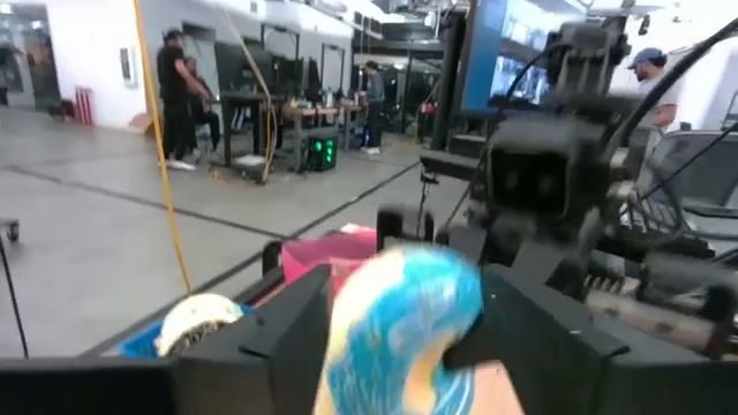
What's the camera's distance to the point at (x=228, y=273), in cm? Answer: 224.0 cm or so.
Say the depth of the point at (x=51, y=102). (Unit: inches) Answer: The depth is 224.7 in.
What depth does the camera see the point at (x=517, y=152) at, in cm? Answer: Roughly 19.9 cm.
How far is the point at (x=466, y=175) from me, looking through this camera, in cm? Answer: It's roughly 105.6 cm from the lens.
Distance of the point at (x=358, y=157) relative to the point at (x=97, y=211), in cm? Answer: Roughly 371.0 cm in a straight line.
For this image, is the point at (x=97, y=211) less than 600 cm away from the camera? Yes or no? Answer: yes
